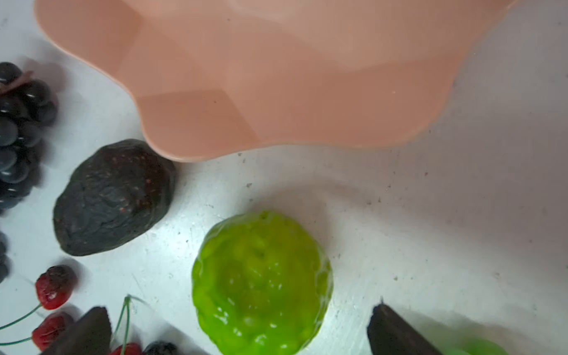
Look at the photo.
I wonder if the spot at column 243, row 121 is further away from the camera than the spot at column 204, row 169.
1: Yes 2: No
2
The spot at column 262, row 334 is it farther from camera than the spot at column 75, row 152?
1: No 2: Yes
1
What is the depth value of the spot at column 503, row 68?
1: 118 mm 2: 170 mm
2
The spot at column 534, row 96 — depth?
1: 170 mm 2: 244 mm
1
